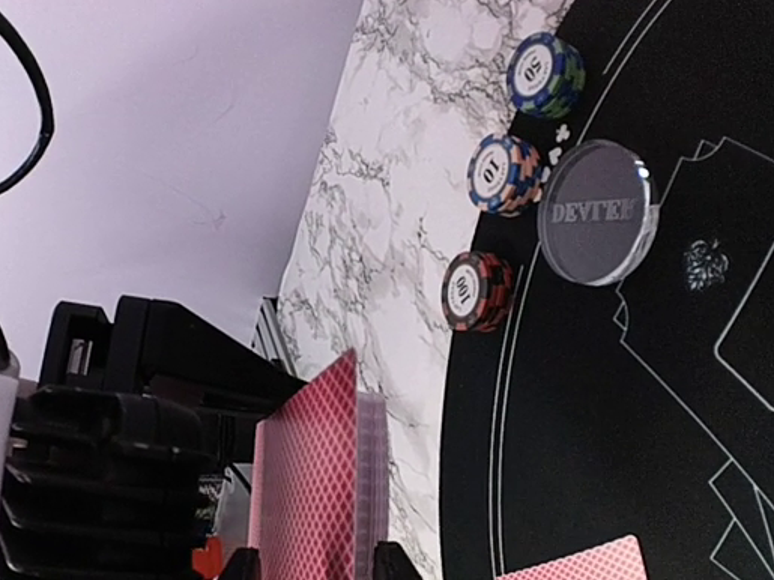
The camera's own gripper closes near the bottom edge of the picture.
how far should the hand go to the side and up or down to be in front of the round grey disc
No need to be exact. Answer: right: 11cm and up: 4cm
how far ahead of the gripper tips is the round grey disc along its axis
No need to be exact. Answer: approx. 12cm
